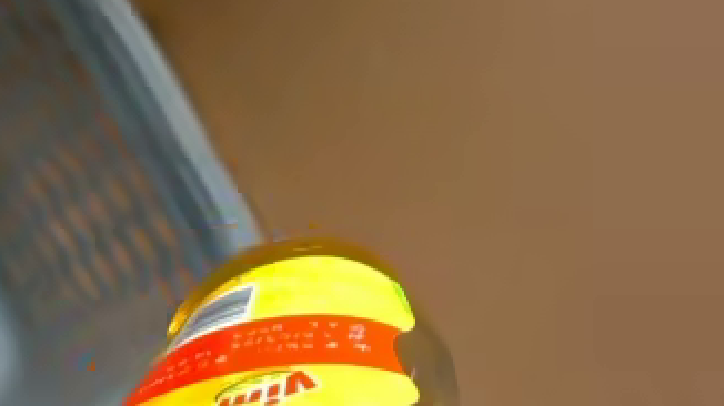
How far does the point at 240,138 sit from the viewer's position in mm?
732

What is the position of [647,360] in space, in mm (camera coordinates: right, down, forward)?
(206, 114, 537)

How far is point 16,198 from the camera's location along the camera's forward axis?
45.1cm

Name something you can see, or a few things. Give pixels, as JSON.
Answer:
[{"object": "mesh basket", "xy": [121, 67]}]

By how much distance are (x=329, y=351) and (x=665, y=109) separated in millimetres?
453

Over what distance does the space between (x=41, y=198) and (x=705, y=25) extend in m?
0.43

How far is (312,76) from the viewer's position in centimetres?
65.5

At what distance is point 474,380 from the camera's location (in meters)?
0.64

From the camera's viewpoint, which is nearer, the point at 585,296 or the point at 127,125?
the point at 127,125

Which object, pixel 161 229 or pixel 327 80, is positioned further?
pixel 327 80

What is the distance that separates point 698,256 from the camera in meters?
0.50

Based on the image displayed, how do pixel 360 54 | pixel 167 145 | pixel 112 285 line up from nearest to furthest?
pixel 167 145
pixel 112 285
pixel 360 54

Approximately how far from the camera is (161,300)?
15.61 inches

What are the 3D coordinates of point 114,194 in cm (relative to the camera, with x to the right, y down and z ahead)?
(-14.0, -0.5, 39.7)

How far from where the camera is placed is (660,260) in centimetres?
51.3

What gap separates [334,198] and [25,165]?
0.30m

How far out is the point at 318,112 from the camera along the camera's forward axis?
0.66 metres

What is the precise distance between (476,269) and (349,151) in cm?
15.3
